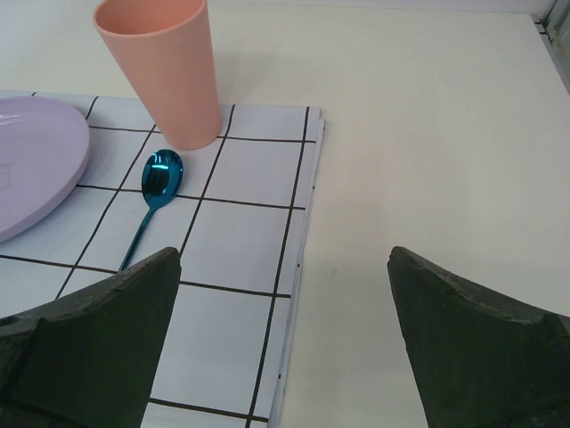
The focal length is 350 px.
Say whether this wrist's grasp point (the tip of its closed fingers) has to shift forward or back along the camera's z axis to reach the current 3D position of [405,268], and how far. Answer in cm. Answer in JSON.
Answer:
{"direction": "back", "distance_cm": 2.1}

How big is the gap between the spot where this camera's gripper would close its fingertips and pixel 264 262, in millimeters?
133

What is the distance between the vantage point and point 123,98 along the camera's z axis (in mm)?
412

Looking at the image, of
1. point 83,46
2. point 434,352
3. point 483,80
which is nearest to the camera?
point 434,352

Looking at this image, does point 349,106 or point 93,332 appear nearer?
point 93,332

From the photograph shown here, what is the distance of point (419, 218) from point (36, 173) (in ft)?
1.205

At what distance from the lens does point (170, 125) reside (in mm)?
324

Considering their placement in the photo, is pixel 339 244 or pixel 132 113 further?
pixel 132 113

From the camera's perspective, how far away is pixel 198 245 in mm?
290

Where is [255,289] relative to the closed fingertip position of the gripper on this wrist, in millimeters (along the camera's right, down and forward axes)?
(-23, 41, 116)

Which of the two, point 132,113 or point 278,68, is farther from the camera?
point 278,68

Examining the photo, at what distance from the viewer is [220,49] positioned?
474 millimetres

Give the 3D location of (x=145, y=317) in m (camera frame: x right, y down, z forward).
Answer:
(-0.046, 0.034, 0.112)

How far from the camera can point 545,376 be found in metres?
0.061

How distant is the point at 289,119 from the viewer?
379 millimetres

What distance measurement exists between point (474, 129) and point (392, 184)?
4.86 inches

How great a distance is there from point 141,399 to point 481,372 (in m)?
0.098

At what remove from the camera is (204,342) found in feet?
0.799

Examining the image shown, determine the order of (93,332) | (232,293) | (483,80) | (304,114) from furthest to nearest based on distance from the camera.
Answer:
1. (483,80)
2. (304,114)
3. (232,293)
4. (93,332)

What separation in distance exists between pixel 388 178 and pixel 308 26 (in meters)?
0.304

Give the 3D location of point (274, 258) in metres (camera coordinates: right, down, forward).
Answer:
(-0.011, 0.036, 0.281)

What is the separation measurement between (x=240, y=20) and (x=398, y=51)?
0.791 feet

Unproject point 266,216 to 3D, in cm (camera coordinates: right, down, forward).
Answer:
(-1.8, 0.2, 30.5)

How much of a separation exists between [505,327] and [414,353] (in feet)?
0.182

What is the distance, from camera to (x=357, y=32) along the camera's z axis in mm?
489

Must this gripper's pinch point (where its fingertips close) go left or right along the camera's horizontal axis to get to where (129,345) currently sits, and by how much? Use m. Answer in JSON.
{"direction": "left", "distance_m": 0.044}

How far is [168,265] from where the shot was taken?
13.4cm
